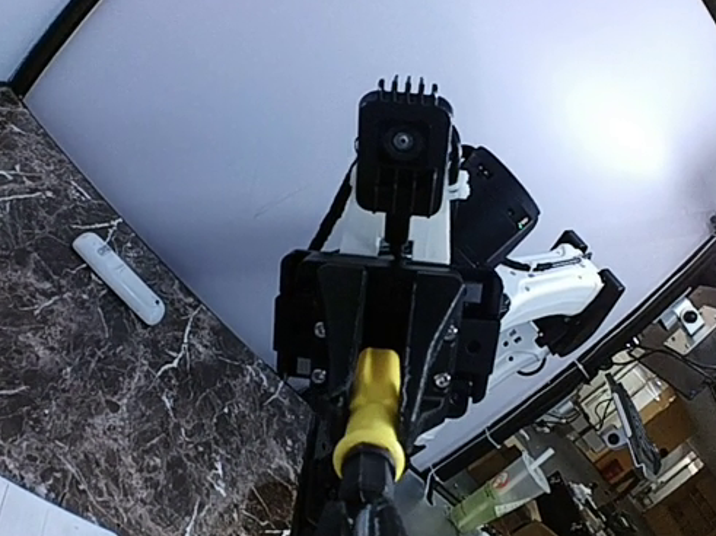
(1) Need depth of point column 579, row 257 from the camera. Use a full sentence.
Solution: The depth of point column 579, row 257 is 0.496 m.
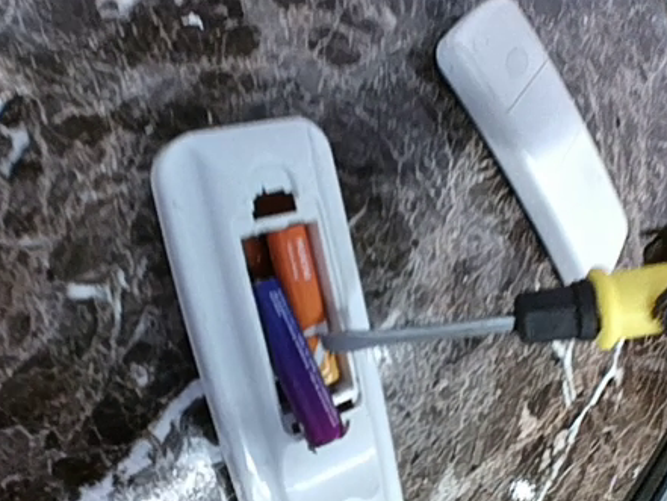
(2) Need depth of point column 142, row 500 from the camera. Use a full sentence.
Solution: The depth of point column 142, row 500 is 0.122 m.
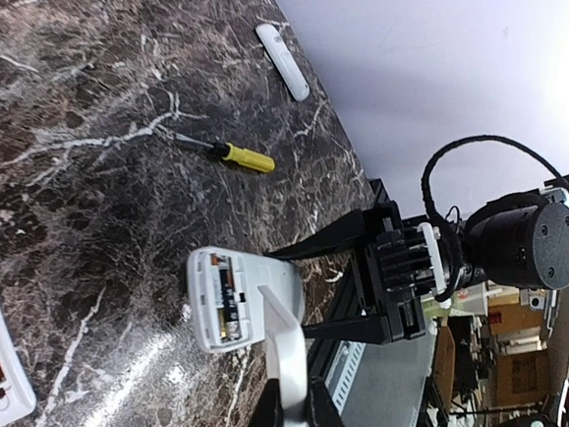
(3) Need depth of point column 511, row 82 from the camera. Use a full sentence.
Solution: The depth of point column 511, row 82 is 0.540 m.
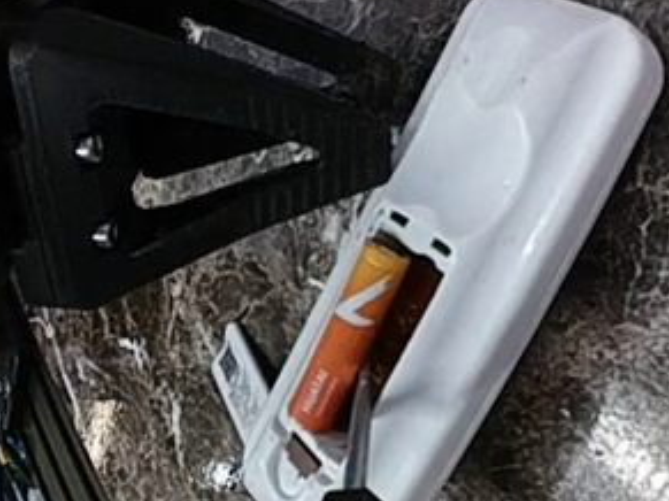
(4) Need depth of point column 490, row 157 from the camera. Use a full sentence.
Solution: The depth of point column 490, row 157 is 0.153 m.
